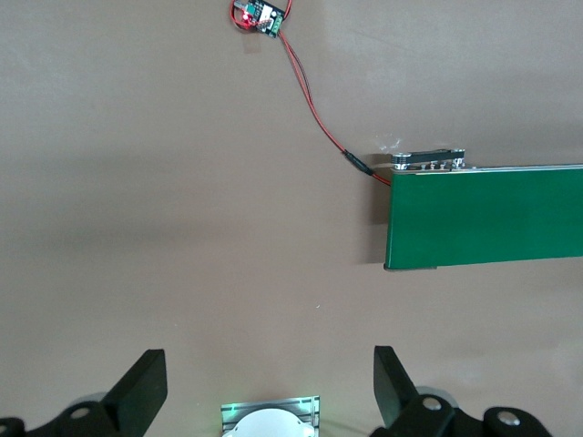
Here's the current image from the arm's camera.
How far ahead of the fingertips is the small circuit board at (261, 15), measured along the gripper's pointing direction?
12.8 inches along the approach axis.
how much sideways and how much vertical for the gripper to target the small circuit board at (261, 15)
Move 1.3 inches left and 12.1 inches up to align with the small circuit board at (261, 15).
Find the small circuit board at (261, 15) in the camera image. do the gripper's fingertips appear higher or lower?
In the camera image, the gripper's fingertips appear lower than the small circuit board at (261, 15).
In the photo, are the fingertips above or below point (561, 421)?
In the photo, the fingertips are above point (561, 421).
